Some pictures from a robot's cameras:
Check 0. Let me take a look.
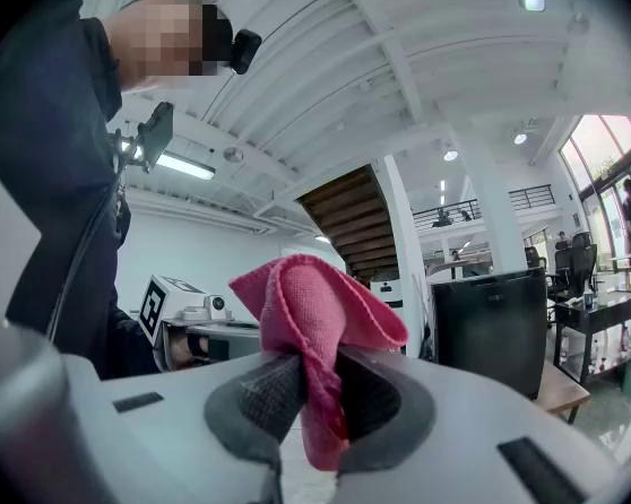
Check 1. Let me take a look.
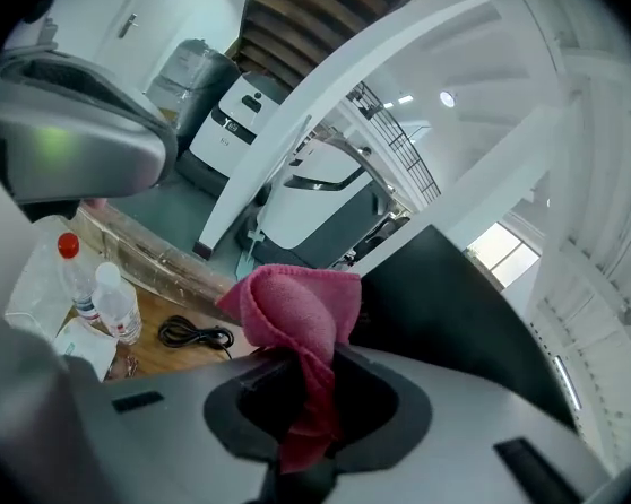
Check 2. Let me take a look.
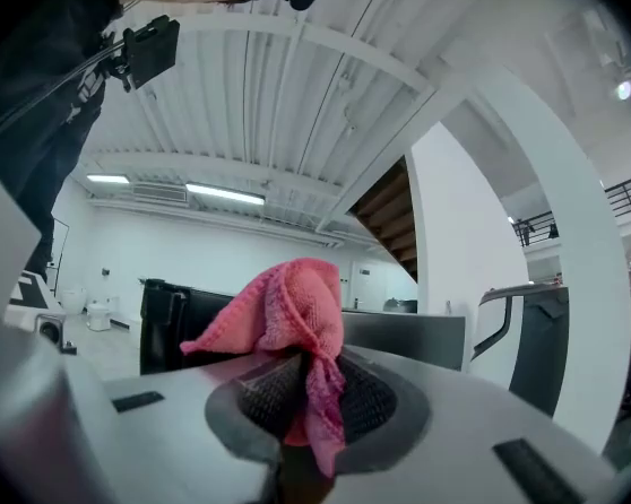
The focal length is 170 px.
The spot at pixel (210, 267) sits 314 cm from the camera.
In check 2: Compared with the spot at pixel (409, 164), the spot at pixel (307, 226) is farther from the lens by 237 cm.
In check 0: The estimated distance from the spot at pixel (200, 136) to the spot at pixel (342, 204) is 211 cm.
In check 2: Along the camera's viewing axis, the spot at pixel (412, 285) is 429 cm out.
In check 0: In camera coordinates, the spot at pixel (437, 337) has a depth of 47 cm.
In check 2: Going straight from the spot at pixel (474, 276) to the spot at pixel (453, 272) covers 40 cm.
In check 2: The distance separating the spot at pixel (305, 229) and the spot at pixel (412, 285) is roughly 328 cm.
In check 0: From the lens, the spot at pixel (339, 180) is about 238 cm away.
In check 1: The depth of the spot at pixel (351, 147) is 95 cm.
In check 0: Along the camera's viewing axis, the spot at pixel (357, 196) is 251 cm out.
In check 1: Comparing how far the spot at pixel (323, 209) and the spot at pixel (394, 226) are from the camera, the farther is the spot at pixel (394, 226).
